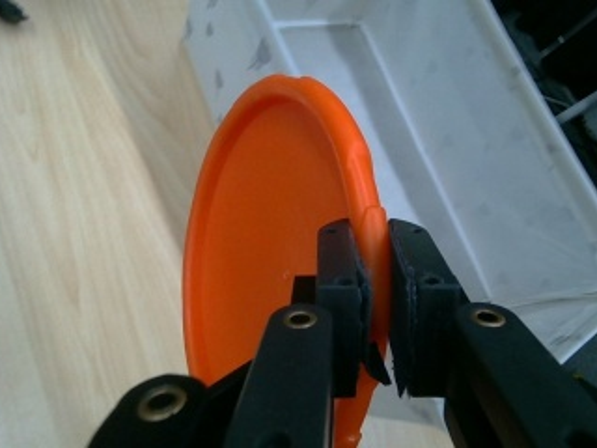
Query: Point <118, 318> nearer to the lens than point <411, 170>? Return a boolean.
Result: True
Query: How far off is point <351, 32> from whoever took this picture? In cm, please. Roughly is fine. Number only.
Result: 59
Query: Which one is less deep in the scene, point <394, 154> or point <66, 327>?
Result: point <66, 327>
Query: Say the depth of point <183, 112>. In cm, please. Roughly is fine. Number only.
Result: 47
